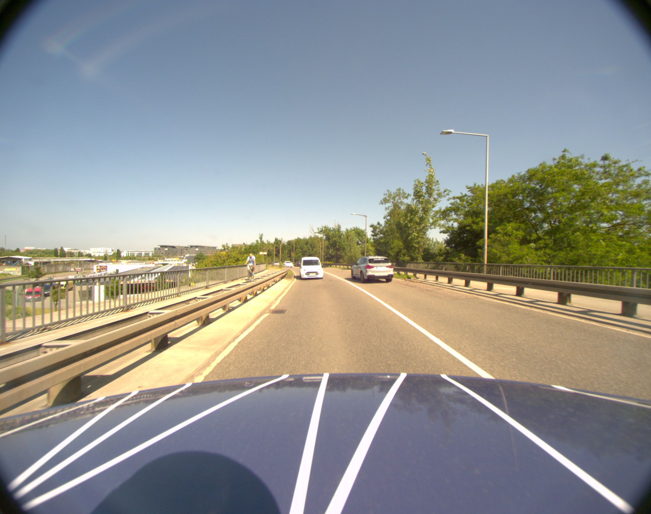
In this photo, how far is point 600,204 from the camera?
1323 centimetres

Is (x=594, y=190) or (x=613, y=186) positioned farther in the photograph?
(x=613, y=186)

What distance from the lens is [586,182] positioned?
42.6ft

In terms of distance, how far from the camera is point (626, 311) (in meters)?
4.96

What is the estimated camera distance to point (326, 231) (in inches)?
1605

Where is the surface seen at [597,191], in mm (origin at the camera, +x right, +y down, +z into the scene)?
(14047, -3534, 11858)

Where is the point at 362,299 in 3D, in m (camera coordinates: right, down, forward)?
(1.38, 1.56, 8.89)

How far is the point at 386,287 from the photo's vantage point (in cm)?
1256

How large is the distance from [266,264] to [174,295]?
69.3 feet

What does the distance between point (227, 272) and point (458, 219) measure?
20746mm

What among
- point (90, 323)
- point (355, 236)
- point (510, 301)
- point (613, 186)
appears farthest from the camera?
point (355, 236)

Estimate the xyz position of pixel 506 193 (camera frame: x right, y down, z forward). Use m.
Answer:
(11.57, -4.26, 14.71)

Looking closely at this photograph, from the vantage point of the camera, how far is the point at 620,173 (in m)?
13.6

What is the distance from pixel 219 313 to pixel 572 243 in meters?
18.2

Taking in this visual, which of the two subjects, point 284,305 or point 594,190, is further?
point 594,190

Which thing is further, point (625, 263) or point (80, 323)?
point (625, 263)

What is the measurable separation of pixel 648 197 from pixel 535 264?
9056mm

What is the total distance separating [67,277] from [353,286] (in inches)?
4005

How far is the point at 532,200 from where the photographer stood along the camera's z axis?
1515 cm

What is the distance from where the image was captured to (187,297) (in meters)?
9.25

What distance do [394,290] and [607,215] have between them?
12.1 m

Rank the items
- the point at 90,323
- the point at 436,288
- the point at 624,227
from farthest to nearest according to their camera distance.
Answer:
the point at 624,227 > the point at 436,288 > the point at 90,323

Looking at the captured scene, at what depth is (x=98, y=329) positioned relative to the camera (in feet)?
16.6
